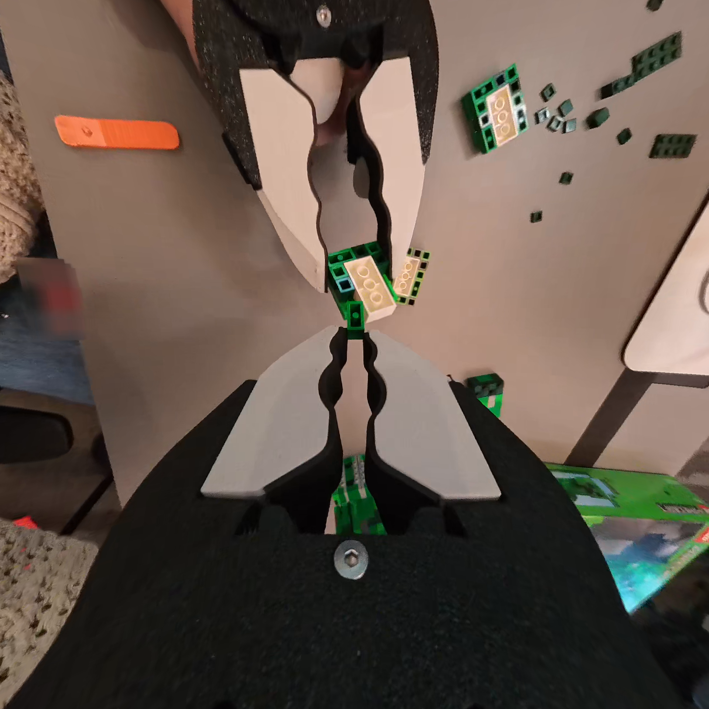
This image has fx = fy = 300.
Straight-line distance, the surface at x=603, y=536 to the small green brick at x=355, y=320?
Answer: about 0.430 meters
camera-to-surface at x=324, y=189 minus camera-to-small green brick at x=355, y=320?
Answer: about 0.091 meters
Camera distance of the surface at x=149, y=90?
Answer: about 0.199 meters
Which is nearer in depth, the surface at x=8, y=49 or the surface at x=590, y=86?
Answer: the surface at x=8, y=49
how far is the surface at x=590, y=86 from the surface at x=324, y=189 in real life
Answer: about 0.211 meters
Check if the surface at x=706, y=166 is closer to camera than the surface at x=603, y=536. (Y/N)
Answer: Y
